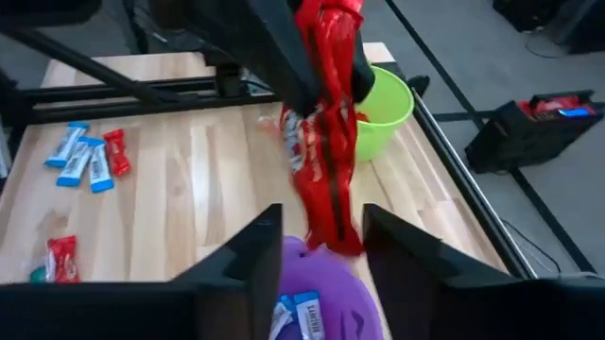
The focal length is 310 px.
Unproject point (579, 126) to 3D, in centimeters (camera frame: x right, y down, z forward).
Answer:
(137.2, -20.3, 150.0)

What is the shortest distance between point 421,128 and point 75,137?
641 millimetres

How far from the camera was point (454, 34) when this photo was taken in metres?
2.530

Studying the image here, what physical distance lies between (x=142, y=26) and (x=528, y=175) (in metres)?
2.241

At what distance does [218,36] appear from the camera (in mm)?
109

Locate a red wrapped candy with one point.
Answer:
[325, 142]

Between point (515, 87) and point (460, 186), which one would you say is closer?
point (460, 186)

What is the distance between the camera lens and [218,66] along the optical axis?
22.01 inches

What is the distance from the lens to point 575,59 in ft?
8.149

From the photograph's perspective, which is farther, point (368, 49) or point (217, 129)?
point (368, 49)

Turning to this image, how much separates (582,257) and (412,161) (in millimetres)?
1508

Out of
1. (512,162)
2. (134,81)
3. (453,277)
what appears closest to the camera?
(453,277)

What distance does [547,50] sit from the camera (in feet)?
8.303

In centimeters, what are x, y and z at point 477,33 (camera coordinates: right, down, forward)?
(149.7, -113.4, 257.8)

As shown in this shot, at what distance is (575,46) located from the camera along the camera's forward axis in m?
2.575

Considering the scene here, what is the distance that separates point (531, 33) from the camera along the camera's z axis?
8.753 feet

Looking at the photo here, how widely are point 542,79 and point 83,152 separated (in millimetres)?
2840

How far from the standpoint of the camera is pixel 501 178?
5.569 feet
